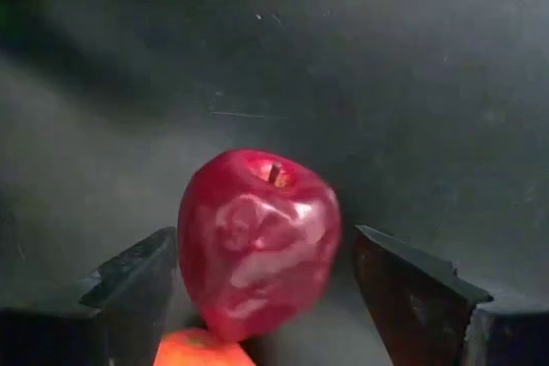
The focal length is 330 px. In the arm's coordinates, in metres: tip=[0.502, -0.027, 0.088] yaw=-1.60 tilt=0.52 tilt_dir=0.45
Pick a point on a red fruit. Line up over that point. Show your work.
Red fruit: pixel (259, 218)
Going straight down, the gripper lands at: (276, 236)
Gap right in the picture ≈ -0.006 m
Gap up in the picture ≈ 0.008 m
Picture right, in the arm's axes = (cos(yaw), sin(yaw)) = (cos(-1.60), sin(-1.60)) = (-0.029, -1.000)
Picture up, in the arm's axes = (-sin(yaw), cos(yaw)) = (1.000, -0.029)
Move = gap right * picture right + gap up * picture up = -0.006 * (-0.029, -1.000) + 0.008 * (1.000, -0.029) = (0.008, 0.006) m
Goal = tip + move = (0.502, -0.027) + (0.008, 0.006) = (0.510, -0.021) m
Distance to move = sqrt(0.008^2 + 0.006^2) = 0.010 m
Lined up before the move (within 0.02 m)? 0.010 < 0.02, so yes
